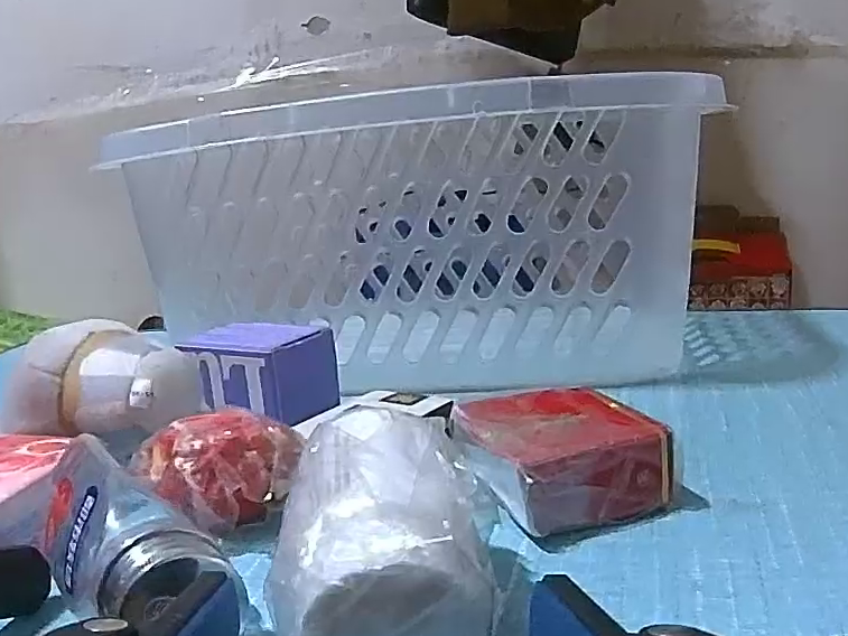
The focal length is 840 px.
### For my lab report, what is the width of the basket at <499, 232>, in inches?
Roughly 5.0 inches

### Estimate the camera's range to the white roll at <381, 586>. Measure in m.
Roughly 0.143 metres

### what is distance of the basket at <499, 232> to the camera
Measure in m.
Roughly 0.331 metres

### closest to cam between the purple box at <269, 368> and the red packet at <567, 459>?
The red packet

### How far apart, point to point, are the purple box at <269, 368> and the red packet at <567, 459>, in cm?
Roughly 13.2 centimetres

